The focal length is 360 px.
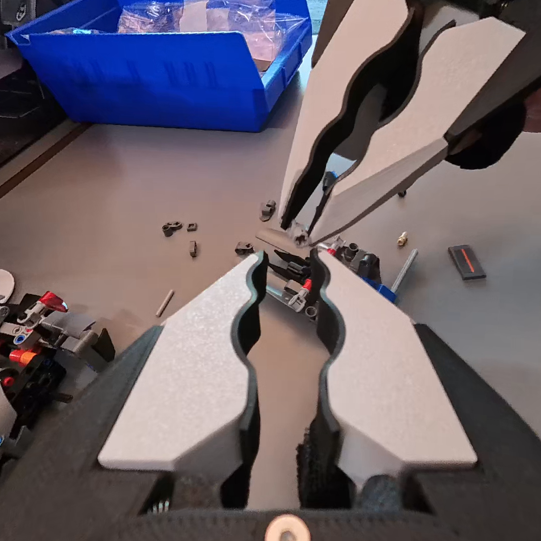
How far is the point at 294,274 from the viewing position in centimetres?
25.9

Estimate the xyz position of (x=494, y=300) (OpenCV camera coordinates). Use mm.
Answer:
(155, 22, 237)

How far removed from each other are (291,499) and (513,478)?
149 mm

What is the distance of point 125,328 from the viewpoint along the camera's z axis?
264 mm

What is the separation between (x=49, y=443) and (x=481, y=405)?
0.083 metres

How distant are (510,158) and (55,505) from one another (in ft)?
1.348

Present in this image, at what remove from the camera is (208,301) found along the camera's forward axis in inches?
4.09

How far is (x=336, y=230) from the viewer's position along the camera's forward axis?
0.151 metres

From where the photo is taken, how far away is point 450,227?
288 millimetres

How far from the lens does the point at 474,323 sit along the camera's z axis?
228 mm

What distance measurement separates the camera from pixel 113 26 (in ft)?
1.823

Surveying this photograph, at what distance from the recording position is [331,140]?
15.3 cm

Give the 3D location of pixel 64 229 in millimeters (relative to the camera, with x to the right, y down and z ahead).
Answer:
(-190, -37, 351)

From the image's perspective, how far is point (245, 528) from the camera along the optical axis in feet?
0.159

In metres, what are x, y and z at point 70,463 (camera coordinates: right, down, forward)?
(-0.034, 0.034, 0.063)
